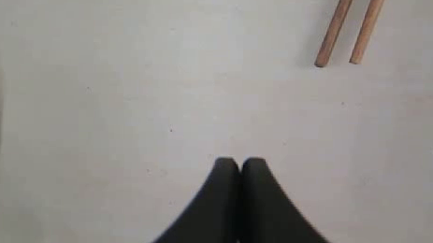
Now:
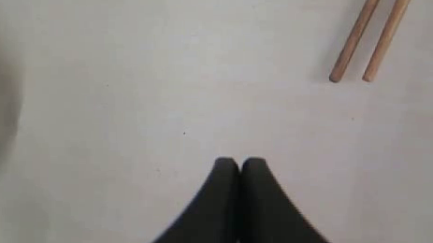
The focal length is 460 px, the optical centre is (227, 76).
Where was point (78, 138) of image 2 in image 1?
[63, 144]
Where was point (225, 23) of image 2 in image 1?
[204, 15]
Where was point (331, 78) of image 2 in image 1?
[317, 64]
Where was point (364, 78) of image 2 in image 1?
[351, 61]
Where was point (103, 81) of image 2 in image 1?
[83, 84]
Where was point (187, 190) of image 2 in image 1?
[179, 188]
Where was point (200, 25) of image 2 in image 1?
[178, 19]
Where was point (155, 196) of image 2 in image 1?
[147, 197]
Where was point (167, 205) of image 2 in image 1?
[160, 205]
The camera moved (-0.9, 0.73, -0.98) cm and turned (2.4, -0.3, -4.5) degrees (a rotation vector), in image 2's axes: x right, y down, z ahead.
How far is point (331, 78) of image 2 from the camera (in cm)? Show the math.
Match in image 1: (317, 64)
Lens distortion: small
With the camera's turn undone = (317, 64) rotated by (-2.4, 0.3, 4.5) degrees = (319, 90)
Shift in x = 319 - 331 = -12 px
Pixels from centre = 319 - 227 = 92 px
Depth = (focal length * move right - pixels from centre * move ahead) / shift = (460 * (-0.9) - 92 * (-0.98)) / (-12) = (-414 - (-90.16)) / (-12) = -323.84 / (-12) = 27.0 cm
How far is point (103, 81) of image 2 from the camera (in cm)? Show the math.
Match in image 1: (83, 84)
Lens distortion: small
With the camera's turn undone = (83, 84) rotated by (-2.4, 0.3, 4.5) degrees = (85, 92)
Shift in x = 85 - 103 = -18 px
Pixels from centre = 85 - 227 = -142 px
Depth = (focal length * move right - pixels from centre * move ahead) / shift = (460 * (-0.9) - (-142) * (-0.98)) / (-18) = (-414 - 139.16) / (-18) = -553.16 / (-18) = 30.7 cm
